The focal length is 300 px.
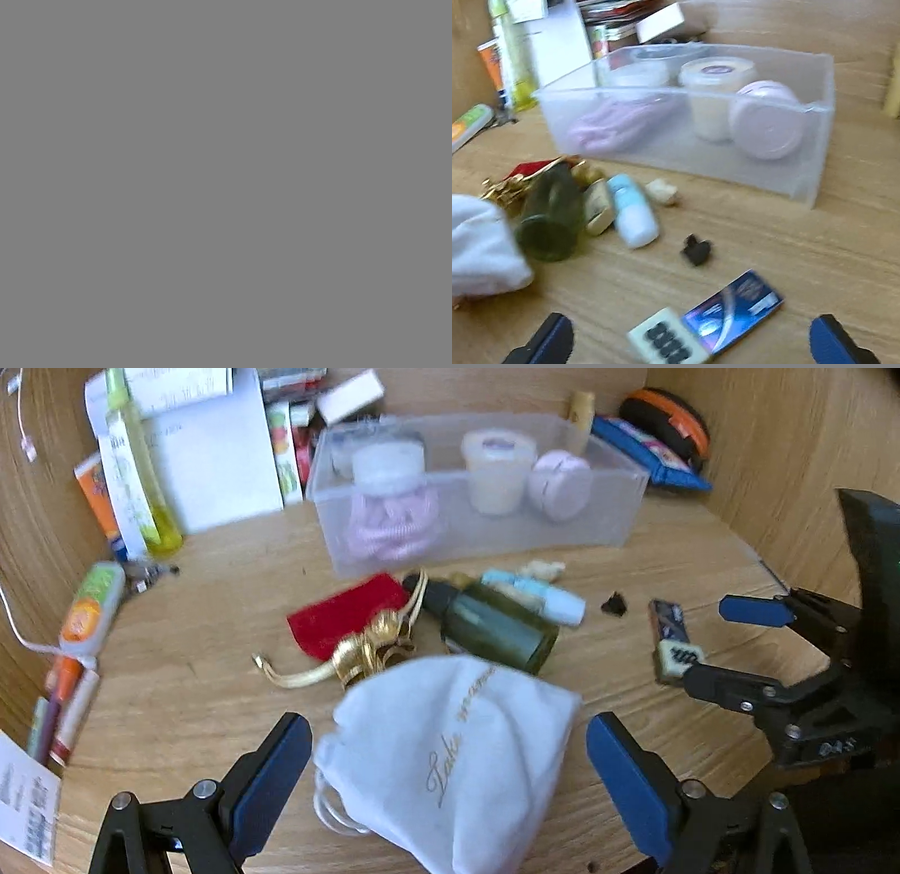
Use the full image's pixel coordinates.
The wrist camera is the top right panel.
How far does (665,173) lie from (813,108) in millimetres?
132

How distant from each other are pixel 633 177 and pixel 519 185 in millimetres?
96

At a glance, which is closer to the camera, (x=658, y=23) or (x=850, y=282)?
(x=850, y=282)

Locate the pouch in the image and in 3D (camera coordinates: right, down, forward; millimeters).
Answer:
[471,239], at (-128, 29, 153)

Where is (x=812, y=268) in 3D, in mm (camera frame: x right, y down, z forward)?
(81, 49, 161)

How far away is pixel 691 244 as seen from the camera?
174mm

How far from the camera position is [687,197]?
225 mm

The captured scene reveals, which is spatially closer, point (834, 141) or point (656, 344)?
point (656, 344)

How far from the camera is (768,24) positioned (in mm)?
378

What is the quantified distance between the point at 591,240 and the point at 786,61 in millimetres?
261

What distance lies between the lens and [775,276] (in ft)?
0.524

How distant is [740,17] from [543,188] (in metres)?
0.365

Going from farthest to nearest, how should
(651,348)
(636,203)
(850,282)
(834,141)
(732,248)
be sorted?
1. (834,141)
2. (636,203)
3. (732,248)
4. (850,282)
5. (651,348)

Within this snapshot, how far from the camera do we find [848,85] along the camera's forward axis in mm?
371

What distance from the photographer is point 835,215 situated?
19.3 cm

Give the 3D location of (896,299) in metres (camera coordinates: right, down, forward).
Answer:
(0.130, 0.063, 0.132)

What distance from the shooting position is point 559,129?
28.2 centimetres

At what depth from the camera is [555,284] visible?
0.564ft
